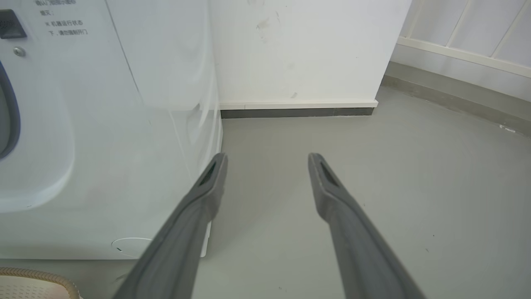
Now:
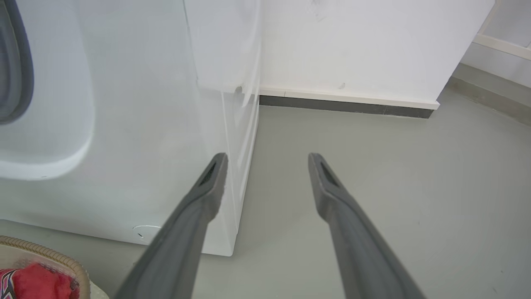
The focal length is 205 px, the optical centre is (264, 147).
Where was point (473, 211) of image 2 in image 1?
[410, 188]
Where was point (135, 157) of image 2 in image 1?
[110, 177]
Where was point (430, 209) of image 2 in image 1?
[375, 191]
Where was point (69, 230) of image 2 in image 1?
[50, 257]
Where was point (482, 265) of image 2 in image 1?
[419, 231]
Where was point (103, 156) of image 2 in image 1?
[83, 180]
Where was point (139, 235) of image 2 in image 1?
[118, 249]
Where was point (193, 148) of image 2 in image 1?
[155, 165]
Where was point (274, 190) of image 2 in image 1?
[242, 194]
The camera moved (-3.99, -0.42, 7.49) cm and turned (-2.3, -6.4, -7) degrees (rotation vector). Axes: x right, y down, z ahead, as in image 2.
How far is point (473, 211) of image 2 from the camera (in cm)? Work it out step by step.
Match in image 1: (410, 188)
Lens distortion: too large to triangulate
Estimated depth: about 51.4 cm
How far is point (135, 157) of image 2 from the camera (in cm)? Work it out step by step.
Match in image 1: (110, 177)
Lens distortion: small
Without the rotation = (110, 177) rotated by (2.3, 6.4, 7) degrees = (142, 151)
Shift in x = 142 - 135 = 7 px, too small to triangulate
Estimated depth: about 20.5 cm
